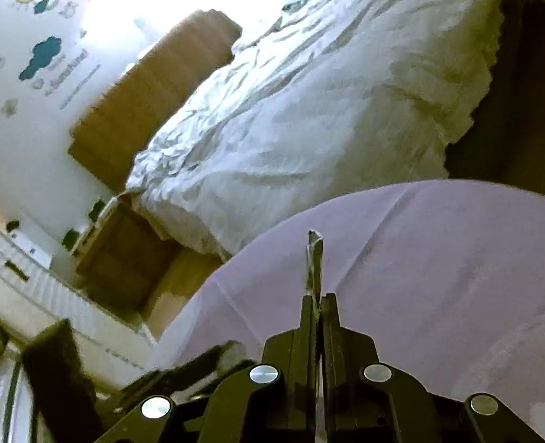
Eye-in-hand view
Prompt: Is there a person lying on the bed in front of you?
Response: No, nobody is there.

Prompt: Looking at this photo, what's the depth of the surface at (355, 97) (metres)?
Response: 0.60 m

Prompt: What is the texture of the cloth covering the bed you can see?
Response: Wrinkled and creased

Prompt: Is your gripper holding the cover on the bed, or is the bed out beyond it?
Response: My gripper isn't holding the cover; the bed is out beyond it.

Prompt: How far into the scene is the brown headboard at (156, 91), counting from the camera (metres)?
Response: 2.28 m

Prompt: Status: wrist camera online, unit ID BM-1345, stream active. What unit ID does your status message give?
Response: The unit ID is BM-1345.

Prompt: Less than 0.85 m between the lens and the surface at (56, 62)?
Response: No

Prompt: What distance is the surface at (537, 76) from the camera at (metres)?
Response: 0.89 m

